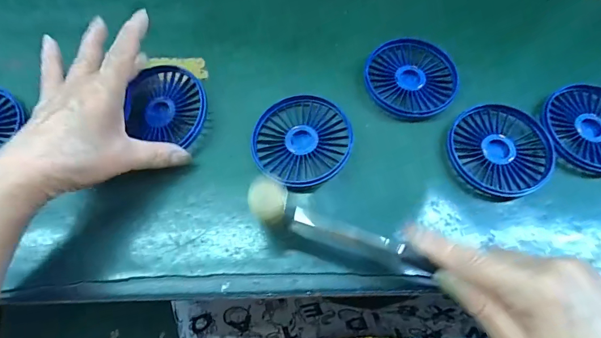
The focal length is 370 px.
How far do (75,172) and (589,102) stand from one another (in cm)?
43.5

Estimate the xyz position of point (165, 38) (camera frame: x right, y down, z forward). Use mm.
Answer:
(-138, -134, 377)

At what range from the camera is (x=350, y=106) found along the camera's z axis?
345mm

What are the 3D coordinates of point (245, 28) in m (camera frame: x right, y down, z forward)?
(-0.058, -0.148, 0.389)

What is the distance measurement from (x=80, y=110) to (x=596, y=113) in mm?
434

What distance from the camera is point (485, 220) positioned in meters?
0.308

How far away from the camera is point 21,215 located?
243mm

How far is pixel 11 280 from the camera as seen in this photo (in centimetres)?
28.7

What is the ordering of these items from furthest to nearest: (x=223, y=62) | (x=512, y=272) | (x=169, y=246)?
(x=223, y=62) > (x=169, y=246) > (x=512, y=272)

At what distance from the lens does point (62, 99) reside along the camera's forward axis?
25.6cm

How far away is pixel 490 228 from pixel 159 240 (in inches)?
10.74

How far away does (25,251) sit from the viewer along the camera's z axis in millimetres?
297

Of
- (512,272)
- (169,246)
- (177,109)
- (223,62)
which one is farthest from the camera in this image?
(223,62)

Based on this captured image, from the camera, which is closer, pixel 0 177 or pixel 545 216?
pixel 0 177

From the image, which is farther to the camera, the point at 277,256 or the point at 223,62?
the point at 223,62

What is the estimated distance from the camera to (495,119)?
337 millimetres

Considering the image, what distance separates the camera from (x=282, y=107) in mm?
341

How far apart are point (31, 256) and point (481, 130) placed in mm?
399

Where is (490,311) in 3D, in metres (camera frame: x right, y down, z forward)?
(0.115, 0.086, 0.222)

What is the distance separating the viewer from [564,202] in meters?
0.314

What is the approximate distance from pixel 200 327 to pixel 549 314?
14.83 inches

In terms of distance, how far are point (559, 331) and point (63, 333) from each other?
3.457ft

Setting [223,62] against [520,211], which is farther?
[223,62]
